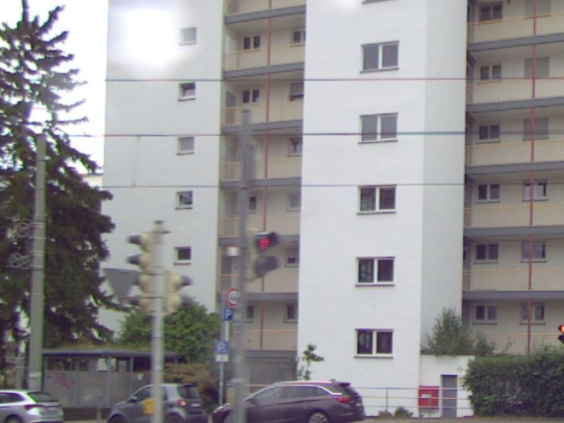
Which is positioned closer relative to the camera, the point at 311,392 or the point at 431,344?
the point at 311,392

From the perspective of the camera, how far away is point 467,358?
1065 inches

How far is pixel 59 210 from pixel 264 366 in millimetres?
12436

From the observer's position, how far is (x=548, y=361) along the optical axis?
2548 cm

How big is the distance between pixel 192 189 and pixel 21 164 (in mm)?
10077

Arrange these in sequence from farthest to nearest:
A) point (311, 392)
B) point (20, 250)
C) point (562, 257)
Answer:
point (562, 257) → point (20, 250) → point (311, 392)

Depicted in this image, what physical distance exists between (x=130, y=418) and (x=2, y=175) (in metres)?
16.1

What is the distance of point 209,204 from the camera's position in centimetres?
4447

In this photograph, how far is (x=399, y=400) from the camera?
3129 cm

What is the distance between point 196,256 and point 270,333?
17.7 ft

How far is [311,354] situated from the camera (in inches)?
1336

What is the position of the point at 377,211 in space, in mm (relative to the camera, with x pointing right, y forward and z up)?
(3826, 33516, 34)

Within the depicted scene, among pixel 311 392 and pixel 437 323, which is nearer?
pixel 311 392

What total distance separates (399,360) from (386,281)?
302cm

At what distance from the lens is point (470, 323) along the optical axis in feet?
127

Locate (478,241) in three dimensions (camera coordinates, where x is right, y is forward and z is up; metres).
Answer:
(9.98, 42.10, -1.43)

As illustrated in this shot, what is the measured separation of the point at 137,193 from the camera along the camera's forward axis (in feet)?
153

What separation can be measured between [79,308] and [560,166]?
22.0 meters

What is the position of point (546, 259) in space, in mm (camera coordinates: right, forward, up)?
(12114, 37556, -2018)

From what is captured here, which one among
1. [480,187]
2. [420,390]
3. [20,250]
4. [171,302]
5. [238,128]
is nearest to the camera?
[238,128]

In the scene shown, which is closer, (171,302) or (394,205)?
(171,302)

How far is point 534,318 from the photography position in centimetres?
3739

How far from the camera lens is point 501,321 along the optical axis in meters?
38.1
